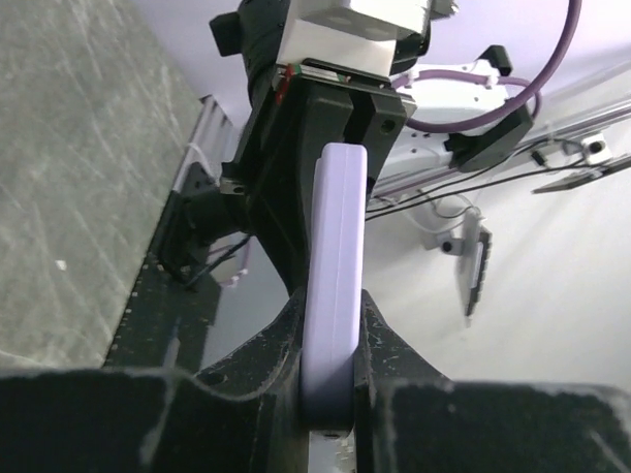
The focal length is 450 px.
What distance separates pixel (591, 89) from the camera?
The camera is 33 in from pixel (591, 89).
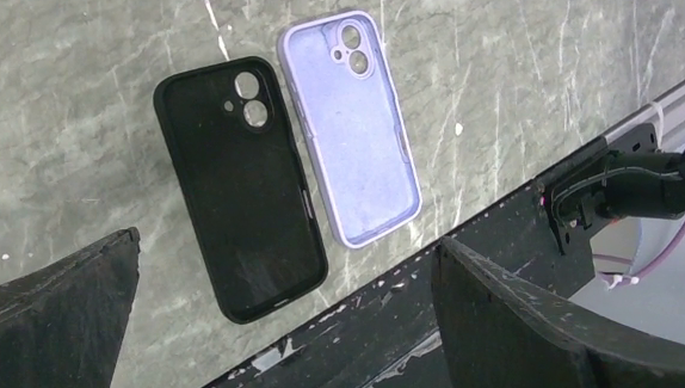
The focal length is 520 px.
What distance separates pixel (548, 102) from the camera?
The camera is 19 in from pixel (548, 102).
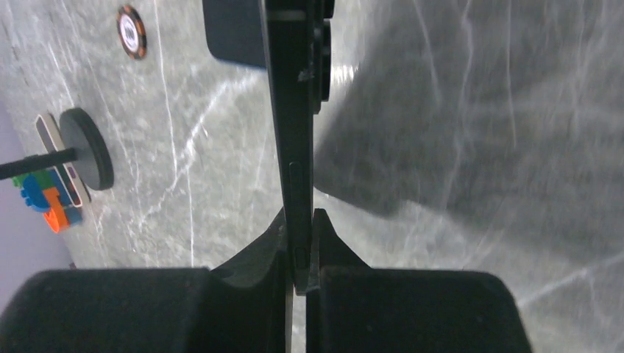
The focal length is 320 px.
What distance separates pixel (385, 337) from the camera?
The camera is 1 in from pixel (385, 337).
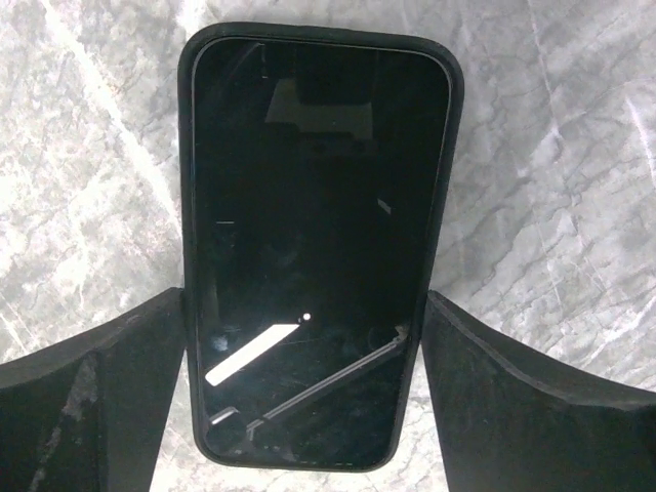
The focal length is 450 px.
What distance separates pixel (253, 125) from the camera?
The camera is 5 in from pixel (253, 125).
